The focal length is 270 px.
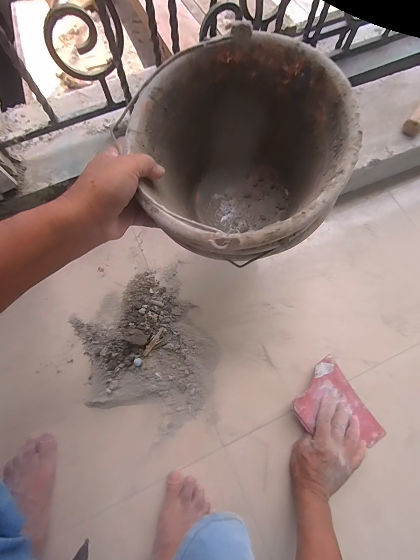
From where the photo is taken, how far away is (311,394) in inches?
19.54

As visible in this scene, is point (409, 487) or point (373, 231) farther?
point (373, 231)

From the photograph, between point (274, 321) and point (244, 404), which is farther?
point (274, 321)

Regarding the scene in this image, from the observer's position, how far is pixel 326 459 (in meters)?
0.438

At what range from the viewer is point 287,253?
1.990ft

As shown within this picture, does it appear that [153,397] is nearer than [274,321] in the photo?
Yes

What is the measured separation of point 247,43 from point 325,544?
664 mm

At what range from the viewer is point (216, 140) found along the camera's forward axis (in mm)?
407

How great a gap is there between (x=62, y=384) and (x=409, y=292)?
74.3 centimetres

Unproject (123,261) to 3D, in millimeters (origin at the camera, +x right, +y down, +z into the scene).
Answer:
(-196, -42, 606)

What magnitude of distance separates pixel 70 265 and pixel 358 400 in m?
0.641

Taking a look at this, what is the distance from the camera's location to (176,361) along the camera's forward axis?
532 mm

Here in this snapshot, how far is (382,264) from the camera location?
0.585 metres

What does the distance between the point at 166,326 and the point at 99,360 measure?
0.144 meters

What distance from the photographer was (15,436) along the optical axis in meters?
0.488

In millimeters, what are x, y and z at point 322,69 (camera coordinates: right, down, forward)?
(122, -228, 289)

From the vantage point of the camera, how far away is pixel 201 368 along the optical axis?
529 millimetres

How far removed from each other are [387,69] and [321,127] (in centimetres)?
53.9

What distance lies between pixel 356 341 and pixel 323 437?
0.200 meters

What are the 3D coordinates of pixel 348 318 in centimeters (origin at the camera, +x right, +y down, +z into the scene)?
(28.9, 8.1, 55.7)

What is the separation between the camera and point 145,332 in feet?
1.762
